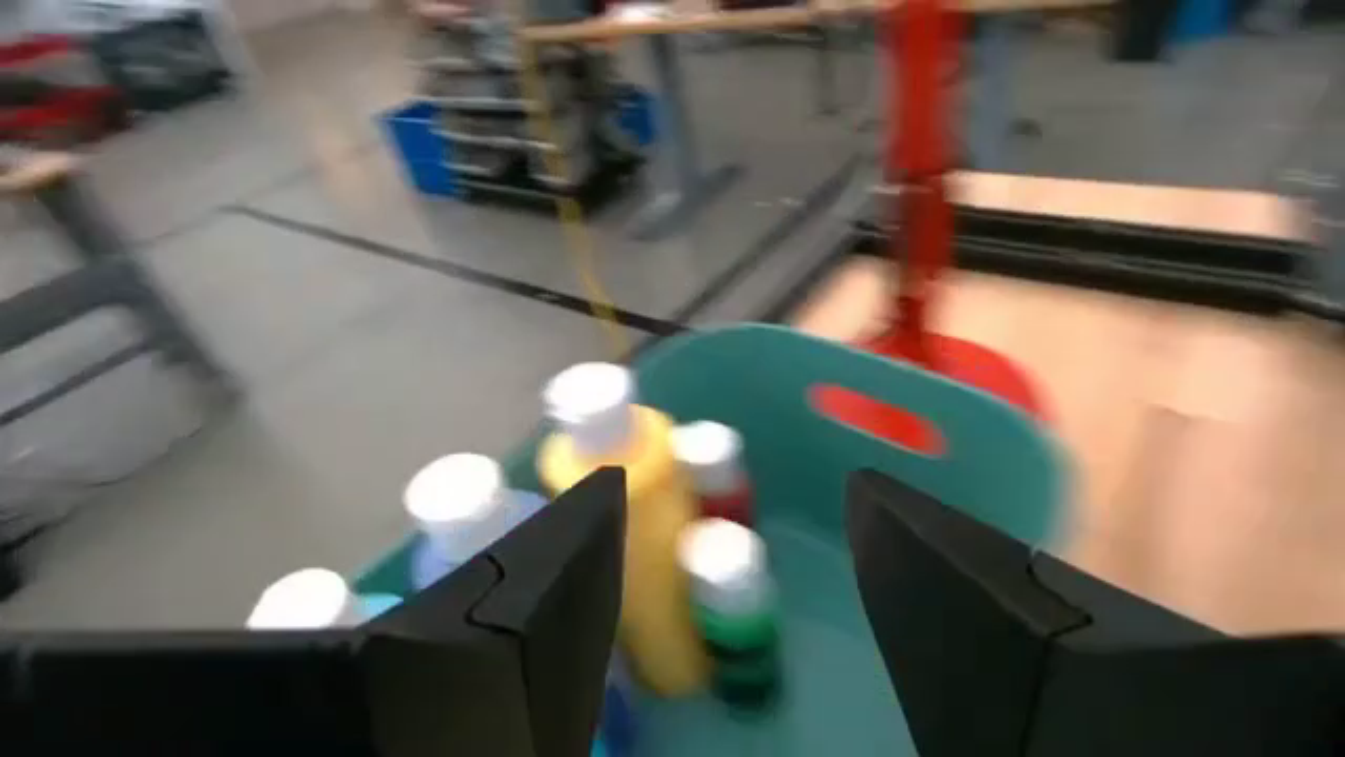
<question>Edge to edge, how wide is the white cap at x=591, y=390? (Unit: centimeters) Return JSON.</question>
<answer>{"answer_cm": 2.8}</answer>
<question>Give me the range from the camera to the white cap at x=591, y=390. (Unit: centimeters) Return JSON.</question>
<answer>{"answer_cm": 23.6}</answer>
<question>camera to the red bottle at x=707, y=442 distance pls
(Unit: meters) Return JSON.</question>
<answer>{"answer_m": 0.290}</answer>
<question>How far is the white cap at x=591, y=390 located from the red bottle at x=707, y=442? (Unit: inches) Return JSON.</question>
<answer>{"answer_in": 2.9}</answer>
